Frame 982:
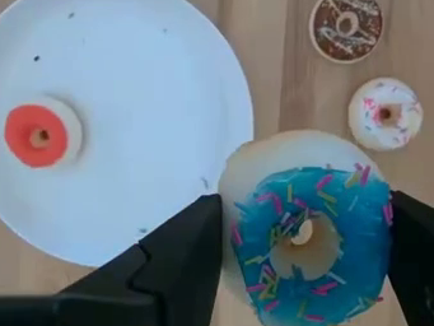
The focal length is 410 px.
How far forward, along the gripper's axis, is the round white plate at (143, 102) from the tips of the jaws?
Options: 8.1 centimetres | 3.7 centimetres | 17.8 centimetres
17.8 centimetres
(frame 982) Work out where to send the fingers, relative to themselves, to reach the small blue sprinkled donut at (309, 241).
0.2 centimetres to the right, 0.5 centimetres down, 1.0 centimetres back
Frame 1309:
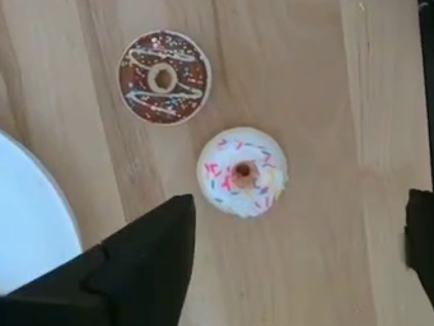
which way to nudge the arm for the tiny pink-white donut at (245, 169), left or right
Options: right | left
left
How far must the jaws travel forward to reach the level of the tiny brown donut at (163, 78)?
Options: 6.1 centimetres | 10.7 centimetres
10.7 centimetres
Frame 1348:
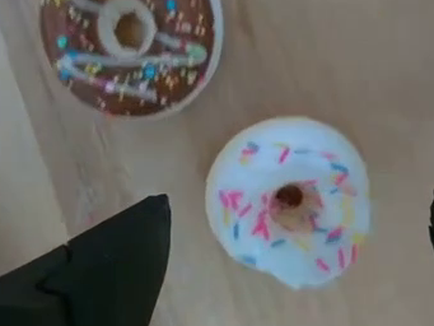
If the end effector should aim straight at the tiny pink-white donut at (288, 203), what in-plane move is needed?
0.2 centimetres to the left, 0.5 centimetres down
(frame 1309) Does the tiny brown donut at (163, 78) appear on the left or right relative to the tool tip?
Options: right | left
left
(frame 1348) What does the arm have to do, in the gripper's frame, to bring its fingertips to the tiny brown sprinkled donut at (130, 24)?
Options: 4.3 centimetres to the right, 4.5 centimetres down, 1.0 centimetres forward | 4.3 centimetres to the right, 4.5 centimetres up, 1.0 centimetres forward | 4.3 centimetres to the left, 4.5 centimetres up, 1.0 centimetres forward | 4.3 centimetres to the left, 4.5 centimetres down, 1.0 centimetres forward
4.3 centimetres to the left, 4.5 centimetres up, 1.0 centimetres forward
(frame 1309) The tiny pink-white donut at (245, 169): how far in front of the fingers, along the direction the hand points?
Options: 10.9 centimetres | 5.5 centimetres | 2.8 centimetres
10.9 centimetres
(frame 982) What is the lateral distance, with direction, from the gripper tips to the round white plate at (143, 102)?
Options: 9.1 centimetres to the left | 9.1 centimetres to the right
9.1 centimetres to the left
